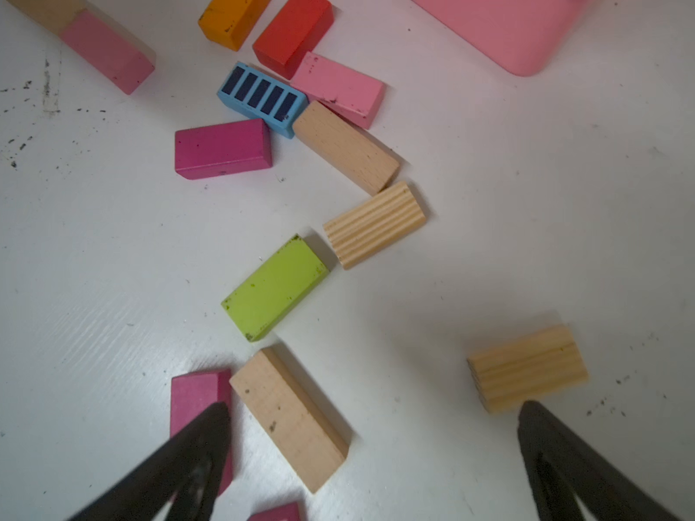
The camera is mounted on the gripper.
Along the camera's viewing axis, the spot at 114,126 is 22.7 centimeters out.
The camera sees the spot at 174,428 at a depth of 17.5 centimeters.
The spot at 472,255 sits 19.1 centimeters from the camera.
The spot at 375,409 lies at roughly 17.9 centimeters from the camera.
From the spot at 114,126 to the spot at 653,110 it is 40.1 centimeters.
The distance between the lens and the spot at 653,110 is 19.9 centimeters.
